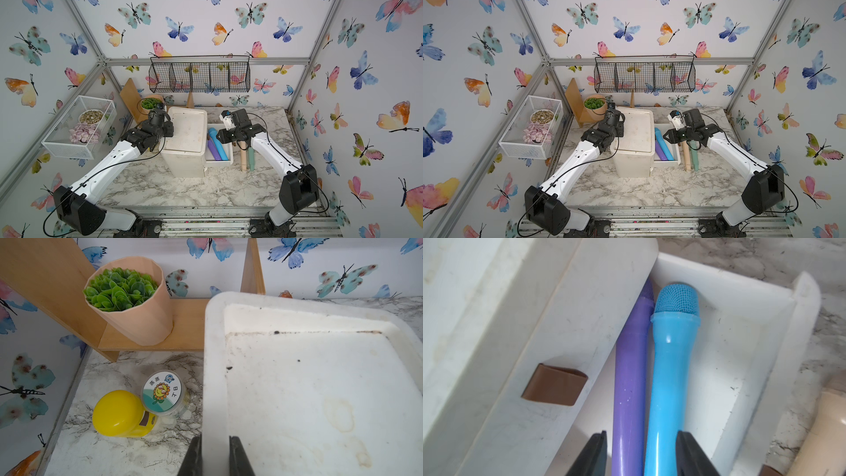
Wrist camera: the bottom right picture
Tell me the distance from the camera to the blue microphone located at <671, 375>.
(A) 17.5 cm
(B) 66.1 cm
(C) 34.0 cm
(D) 9.0 cm
-> A
Tell me the distance from the camera to the purple microphone located at <629, 388>.
(A) 18.9 cm
(B) 32.8 cm
(C) 56.7 cm
(D) 98.0 cm
-> A
Tell me the distance from the camera to the beige microphone located at <831, 433>.
(A) 5.6 cm
(B) 10.3 cm
(C) 35.0 cm
(D) 19.0 cm
-> D
Tell me the sideways distance I'd have to cover to line up with the purple microphone located at <629, 388>.
-> left 0.8 cm
how far left-right is the beige microphone located at <831, 433> relative to the hand
(A) left 19.7 cm
(B) right 19.7 cm
-> B
Does the blue microphone located at <671, 375> appear on the left or right relative to the tool tip?
(A) left
(B) right
-> B
